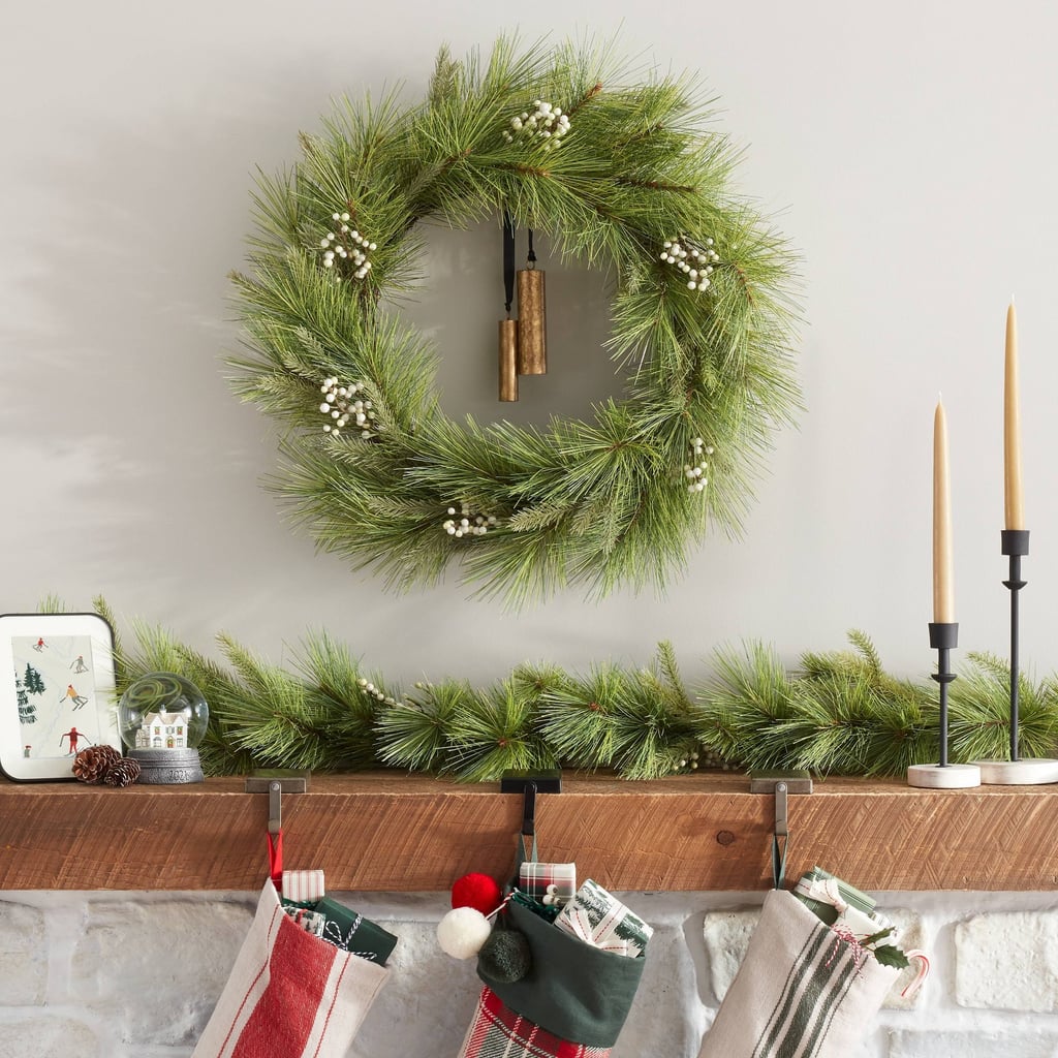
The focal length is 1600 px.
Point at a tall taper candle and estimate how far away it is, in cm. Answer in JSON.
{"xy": [1012, 433], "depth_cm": 186.4}
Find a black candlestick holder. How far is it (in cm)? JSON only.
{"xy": [943, 678], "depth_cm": 183.3}
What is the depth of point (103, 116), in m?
2.102
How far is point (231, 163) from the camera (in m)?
2.098
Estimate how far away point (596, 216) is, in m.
1.974
